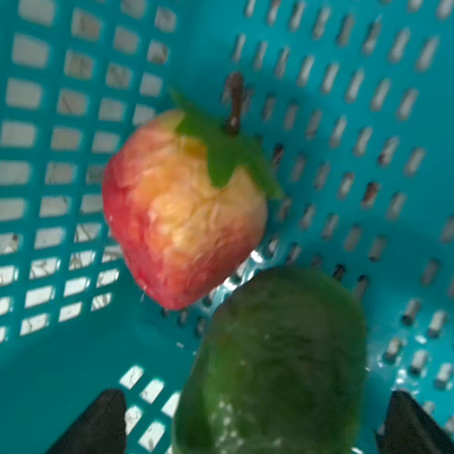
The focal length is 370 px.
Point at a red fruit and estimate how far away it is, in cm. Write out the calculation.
Pixel: (183, 213)
Edge pixels: (125, 142), (244, 260)
Apparent size = √((244 - 125)² + (260 - 142)²) = 168 px
Physical size ≈ 4.8 cm
Distance = focal length · physical size / apparent size = 370 · 4.8 / 168 = 10.6 cm
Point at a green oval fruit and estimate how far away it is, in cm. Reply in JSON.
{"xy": [271, 395], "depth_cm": 9.2}
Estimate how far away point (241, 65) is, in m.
0.14
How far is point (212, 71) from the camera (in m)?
0.14
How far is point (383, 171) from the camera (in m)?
0.12
